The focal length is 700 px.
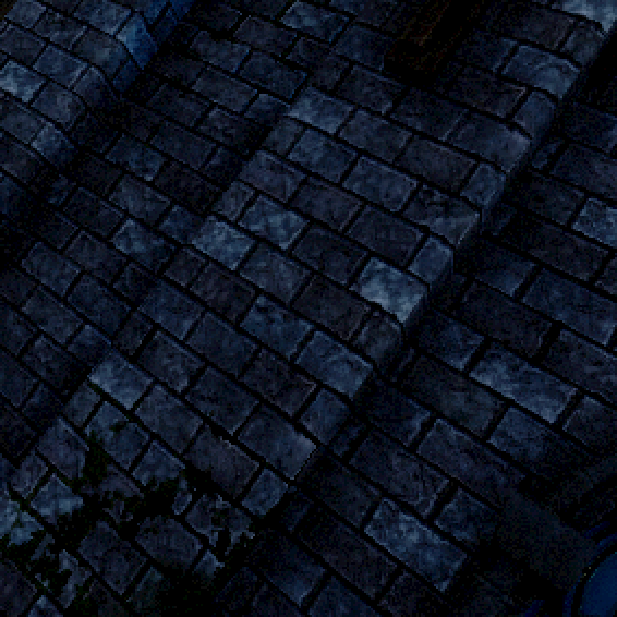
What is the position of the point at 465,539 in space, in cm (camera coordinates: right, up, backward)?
(56, -86, -277)

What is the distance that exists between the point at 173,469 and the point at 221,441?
0.23 meters

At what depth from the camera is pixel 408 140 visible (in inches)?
120

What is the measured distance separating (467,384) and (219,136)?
1.74m

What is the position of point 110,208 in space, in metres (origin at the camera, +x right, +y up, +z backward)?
(-1.06, 0.53, -3.56)

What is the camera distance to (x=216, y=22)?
3.83m

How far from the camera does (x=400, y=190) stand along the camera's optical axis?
2.97m

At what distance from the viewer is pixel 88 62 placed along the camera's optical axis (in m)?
3.54

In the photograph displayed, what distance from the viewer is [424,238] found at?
2884 millimetres

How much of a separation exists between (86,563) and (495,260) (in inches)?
82.4

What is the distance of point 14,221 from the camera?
11.7ft

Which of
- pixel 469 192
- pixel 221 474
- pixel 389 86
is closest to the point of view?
pixel 221 474

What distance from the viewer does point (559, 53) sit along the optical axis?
10.0 feet

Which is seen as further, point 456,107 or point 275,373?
point 456,107

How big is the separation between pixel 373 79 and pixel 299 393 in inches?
57.1

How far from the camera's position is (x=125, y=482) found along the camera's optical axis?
275cm

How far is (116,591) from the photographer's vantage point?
8.60 feet

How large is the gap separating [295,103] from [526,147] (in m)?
1.00

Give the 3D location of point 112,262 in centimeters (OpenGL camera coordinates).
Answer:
(-101, 24, -344)

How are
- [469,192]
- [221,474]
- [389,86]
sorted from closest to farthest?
[221,474] < [469,192] < [389,86]

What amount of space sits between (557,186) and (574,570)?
156 cm

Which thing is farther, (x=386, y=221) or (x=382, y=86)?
(x=382, y=86)

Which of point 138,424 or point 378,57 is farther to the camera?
point 378,57
